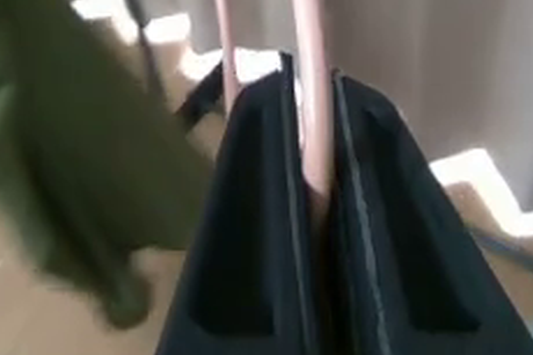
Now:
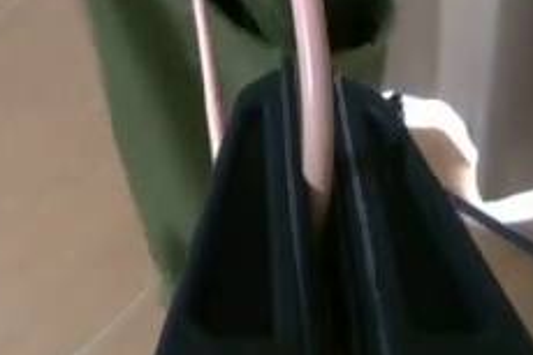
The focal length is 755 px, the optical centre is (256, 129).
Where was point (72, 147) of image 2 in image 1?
out of view
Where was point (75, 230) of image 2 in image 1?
out of view
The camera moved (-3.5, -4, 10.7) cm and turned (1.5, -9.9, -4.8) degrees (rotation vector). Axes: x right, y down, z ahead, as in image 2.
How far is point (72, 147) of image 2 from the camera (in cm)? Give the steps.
Same point in image 1: out of view, so can't triangulate
Estimated depth ≈ 138.3 cm
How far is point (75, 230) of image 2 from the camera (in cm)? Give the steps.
Same point in image 1: out of view, so can't triangulate
Estimated depth ≈ 127.5 cm
